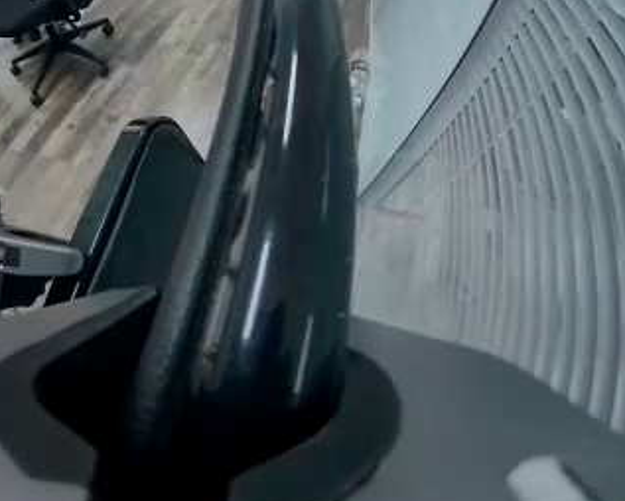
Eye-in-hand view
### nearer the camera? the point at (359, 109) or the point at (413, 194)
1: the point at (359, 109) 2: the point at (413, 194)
2

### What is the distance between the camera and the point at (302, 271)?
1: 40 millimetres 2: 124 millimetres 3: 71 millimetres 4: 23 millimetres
3

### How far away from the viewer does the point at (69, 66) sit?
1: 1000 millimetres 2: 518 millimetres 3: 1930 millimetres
1

